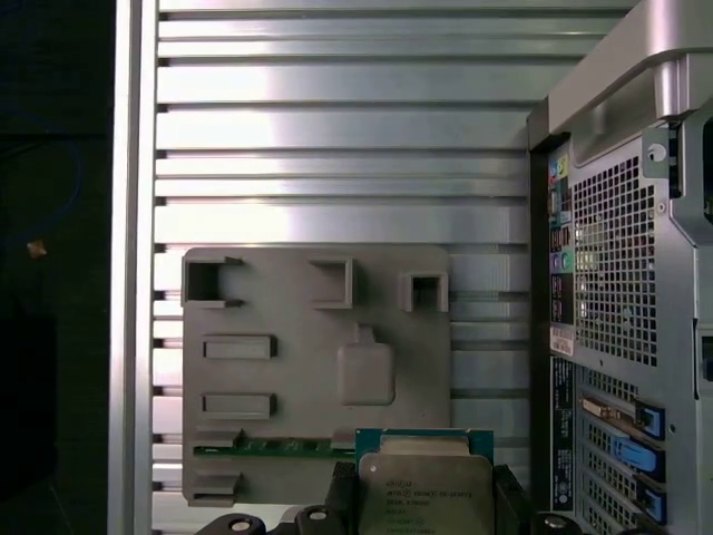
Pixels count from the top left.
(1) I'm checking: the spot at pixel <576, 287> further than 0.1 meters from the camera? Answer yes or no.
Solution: yes
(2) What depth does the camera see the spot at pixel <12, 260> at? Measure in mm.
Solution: about 1197 millimeters
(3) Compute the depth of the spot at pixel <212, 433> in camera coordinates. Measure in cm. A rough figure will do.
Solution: about 35 centimeters
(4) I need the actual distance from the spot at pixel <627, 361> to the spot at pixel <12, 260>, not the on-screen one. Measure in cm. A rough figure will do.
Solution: about 146 centimeters
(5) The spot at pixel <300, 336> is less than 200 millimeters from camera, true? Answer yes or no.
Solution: no
